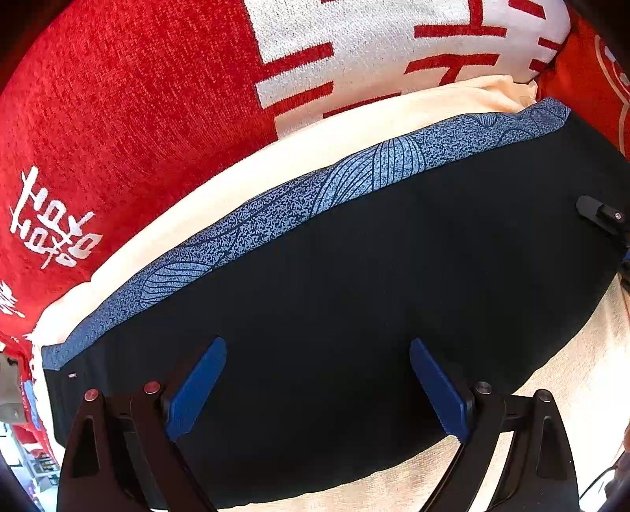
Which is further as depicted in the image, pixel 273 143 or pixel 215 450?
pixel 273 143

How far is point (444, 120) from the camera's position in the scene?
0.132 metres

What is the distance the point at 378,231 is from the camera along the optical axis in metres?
0.133

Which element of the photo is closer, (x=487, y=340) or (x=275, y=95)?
(x=487, y=340)

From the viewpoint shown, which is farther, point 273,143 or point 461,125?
point 273,143

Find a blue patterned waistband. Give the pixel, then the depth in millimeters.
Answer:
[354,177], 138 millimeters

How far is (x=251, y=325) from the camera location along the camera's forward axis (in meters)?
0.137

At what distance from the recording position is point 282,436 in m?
0.114

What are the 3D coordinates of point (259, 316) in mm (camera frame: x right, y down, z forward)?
(-33, 28, 137)

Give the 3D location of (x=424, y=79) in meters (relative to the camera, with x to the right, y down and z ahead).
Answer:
(0.093, -0.160, 0.144)

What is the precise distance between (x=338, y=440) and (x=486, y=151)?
0.210 meters

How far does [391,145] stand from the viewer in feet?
0.444

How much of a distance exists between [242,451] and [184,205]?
0.194m

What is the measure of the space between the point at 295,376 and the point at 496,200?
0.164 m

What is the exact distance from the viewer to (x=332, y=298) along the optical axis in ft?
0.427

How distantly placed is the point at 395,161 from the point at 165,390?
0.164 metres

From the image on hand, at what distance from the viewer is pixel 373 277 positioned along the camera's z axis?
5.03 inches

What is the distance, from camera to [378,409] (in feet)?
0.355

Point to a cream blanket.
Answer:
(315, 146)
